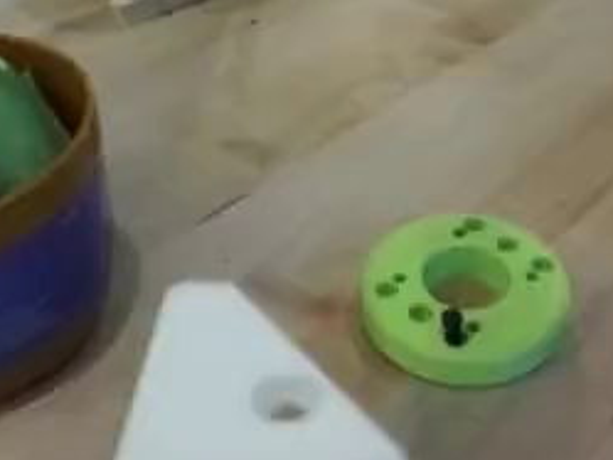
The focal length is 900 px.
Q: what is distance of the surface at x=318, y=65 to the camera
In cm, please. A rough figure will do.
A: The camera is 55 centimeters from the surface at x=318, y=65.
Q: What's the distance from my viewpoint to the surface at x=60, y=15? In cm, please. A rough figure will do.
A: 62 centimeters.
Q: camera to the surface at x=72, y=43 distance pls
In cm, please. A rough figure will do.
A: The camera is 59 centimeters from the surface at x=72, y=43.
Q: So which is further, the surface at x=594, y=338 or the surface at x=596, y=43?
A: My answer is the surface at x=596, y=43.
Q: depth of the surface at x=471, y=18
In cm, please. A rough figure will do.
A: 59 centimeters.
